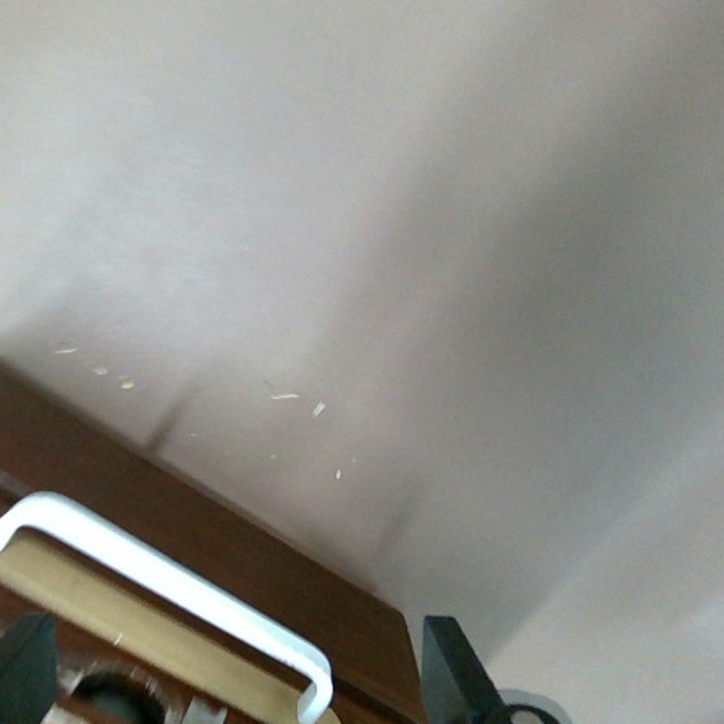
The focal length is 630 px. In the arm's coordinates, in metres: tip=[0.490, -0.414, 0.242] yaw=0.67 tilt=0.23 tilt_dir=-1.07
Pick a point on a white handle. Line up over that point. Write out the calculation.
White handle: at (50, 513)
Spot straight below the gripper: (277, 371)
Offset right in the image ≈ -0.087 m
Offset up in the image ≈ -0.014 m
Image right, in the arm's axes = (cos(yaw), sin(yaw)) = (cos(0.67), sin(0.67)) = (0.784, 0.621)
Image up, in the arm's axes = (-sin(yaw), cos(yaw)) = (-0.621, 0.784)
Move = offset right × image right + offset up × image up = -0.087 × (0.784, 0.621) + (-0.014) × (-0.621, 0.784) = (-0.060, -0.065) m
Goal = tip + move = (0.490, -0.414) + (-0.060, -0.065) = (0.430, -0.479) m
Length of the move = √((-0.060)² + (-0.065)²) = 0.088 m
Lined up before the move (within 0.02 m)? 0.088 ≥ 0.02, so no
